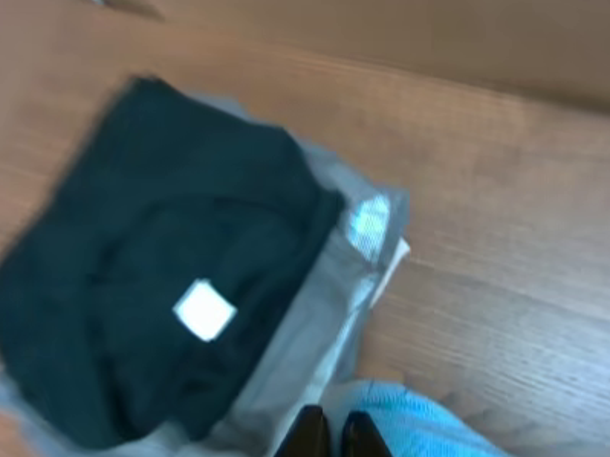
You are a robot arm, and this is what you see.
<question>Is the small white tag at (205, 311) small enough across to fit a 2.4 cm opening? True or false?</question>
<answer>false</answer>
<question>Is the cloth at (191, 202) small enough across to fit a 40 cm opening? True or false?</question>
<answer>true</answer>
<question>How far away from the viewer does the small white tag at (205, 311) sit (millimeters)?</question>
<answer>326 mm</answer>
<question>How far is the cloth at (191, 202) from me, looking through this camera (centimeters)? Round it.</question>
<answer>31 cm</answer>
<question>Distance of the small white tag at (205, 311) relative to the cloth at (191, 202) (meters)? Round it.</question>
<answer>0.07 m</answer>
